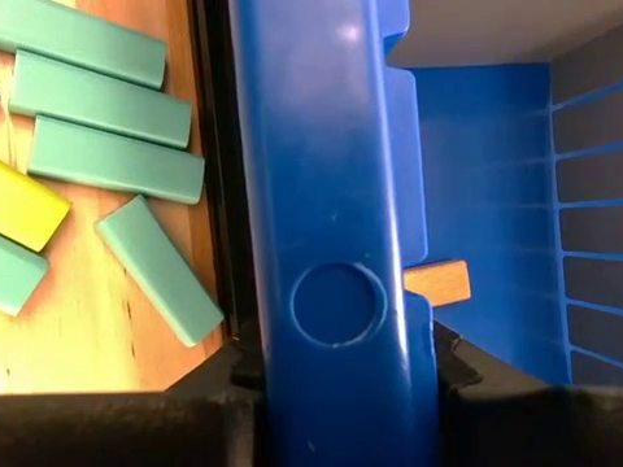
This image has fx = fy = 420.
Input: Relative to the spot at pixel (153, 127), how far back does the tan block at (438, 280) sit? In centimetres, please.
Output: 6.0 centimeters
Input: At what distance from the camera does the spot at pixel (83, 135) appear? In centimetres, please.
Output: 16.8 centimeters
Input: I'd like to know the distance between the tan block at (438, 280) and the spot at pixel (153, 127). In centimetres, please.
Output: 17.3 centimeters
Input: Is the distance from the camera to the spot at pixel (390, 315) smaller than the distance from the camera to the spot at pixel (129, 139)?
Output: yes
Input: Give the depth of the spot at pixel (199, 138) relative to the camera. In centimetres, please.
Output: 20.4 centimeters
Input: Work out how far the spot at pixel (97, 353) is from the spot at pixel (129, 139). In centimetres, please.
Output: 9.4 centimeters
